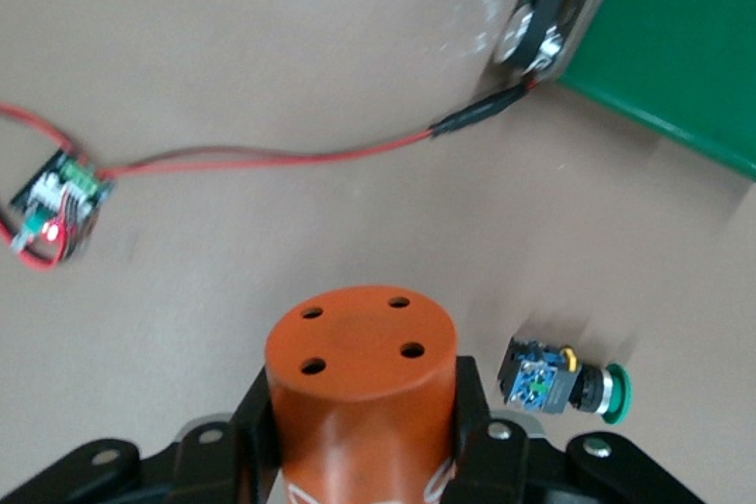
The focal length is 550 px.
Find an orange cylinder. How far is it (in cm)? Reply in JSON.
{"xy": [359, 358], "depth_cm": 12.1}
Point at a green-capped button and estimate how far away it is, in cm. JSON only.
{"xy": [566, 380], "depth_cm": 33.8}
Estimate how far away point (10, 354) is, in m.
0.337
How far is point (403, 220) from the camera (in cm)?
33.2
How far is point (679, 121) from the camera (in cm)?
25.9
